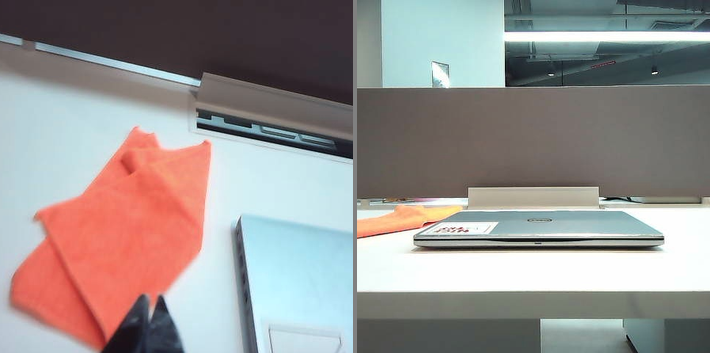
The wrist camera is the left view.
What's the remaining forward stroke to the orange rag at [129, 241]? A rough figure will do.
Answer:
243 millimetres
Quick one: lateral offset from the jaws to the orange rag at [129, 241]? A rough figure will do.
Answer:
Left by 56 millimetres
